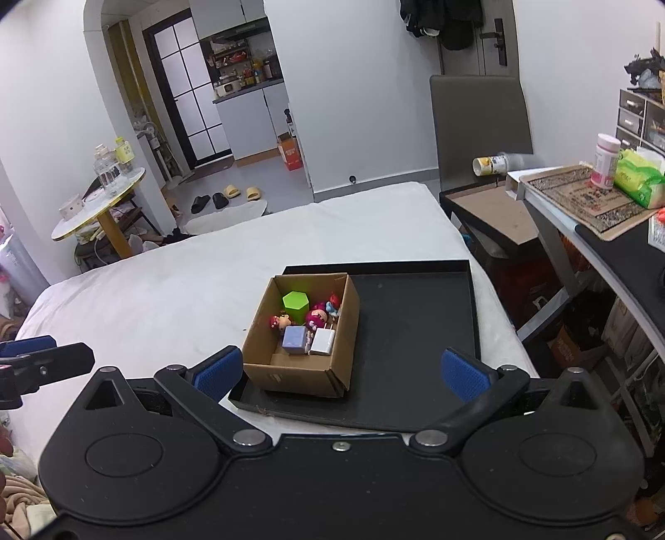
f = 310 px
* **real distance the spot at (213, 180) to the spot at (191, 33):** 1.78 m
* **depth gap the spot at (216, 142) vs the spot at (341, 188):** 1.17 m
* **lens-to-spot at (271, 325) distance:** 0.55 m
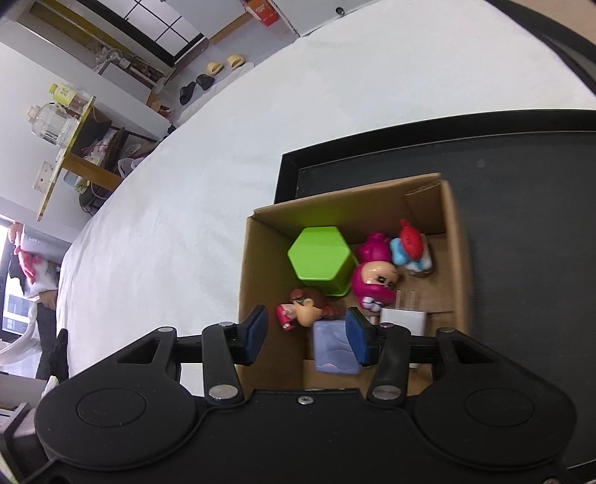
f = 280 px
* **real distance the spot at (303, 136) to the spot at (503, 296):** 0.32 m
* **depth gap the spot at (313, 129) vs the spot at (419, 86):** 0.07 m
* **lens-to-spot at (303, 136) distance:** 0.37 m
